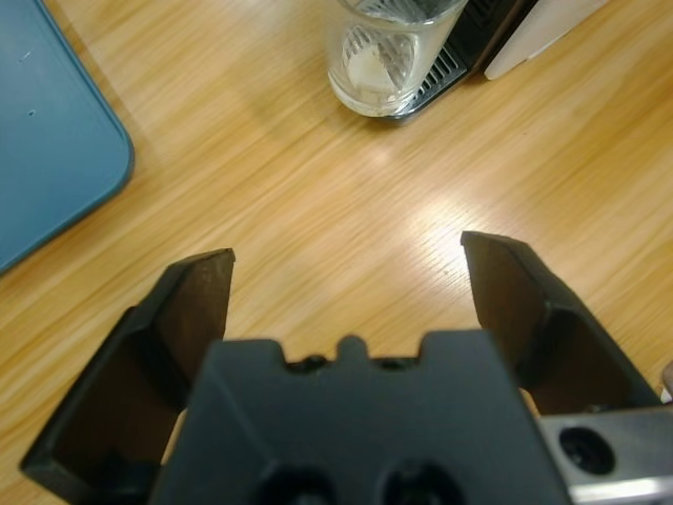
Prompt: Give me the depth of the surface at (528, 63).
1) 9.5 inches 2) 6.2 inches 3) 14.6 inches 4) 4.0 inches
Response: 1

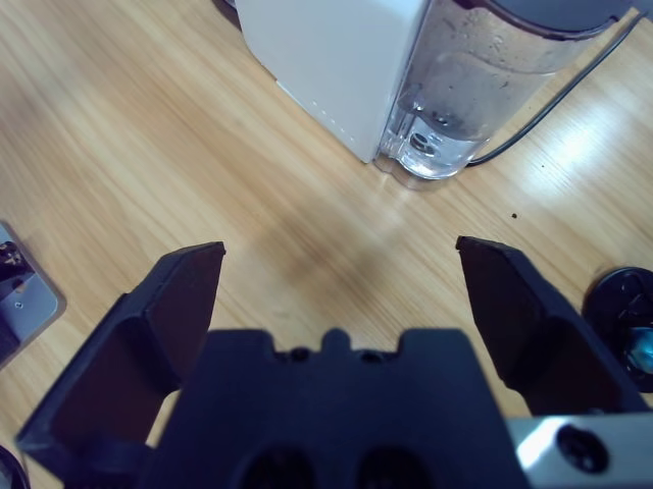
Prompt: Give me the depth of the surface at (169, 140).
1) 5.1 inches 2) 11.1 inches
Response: 2

